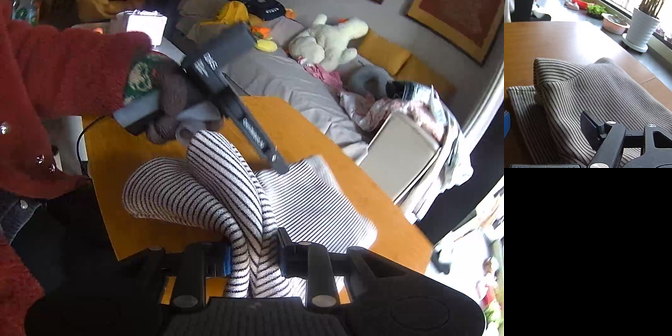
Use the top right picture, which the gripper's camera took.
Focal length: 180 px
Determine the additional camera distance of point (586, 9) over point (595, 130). Roughly 231 cm.
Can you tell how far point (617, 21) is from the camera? Around 218 cm.
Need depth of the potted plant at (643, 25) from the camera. Around 175 cm.
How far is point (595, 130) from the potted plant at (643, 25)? That's roughly 183 cm.
